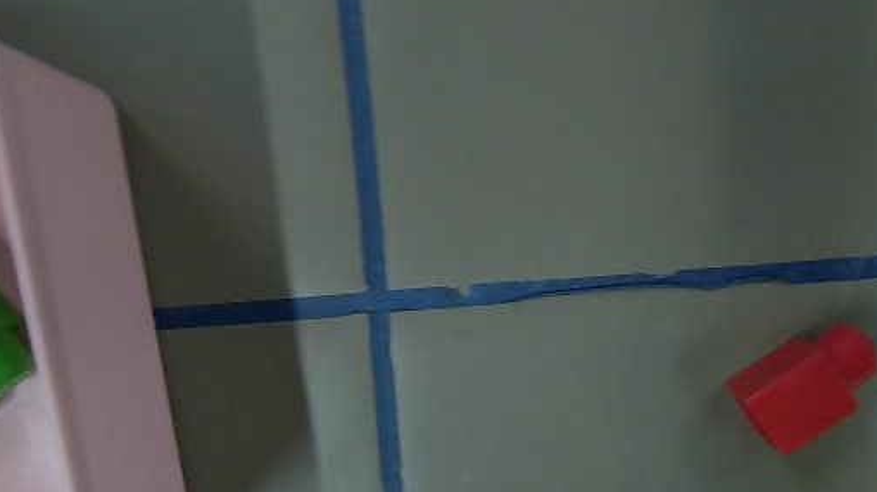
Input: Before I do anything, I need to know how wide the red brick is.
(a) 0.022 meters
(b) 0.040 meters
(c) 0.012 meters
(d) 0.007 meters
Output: b
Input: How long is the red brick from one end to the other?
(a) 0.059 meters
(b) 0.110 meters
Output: a
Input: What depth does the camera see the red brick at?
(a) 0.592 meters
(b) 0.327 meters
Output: b
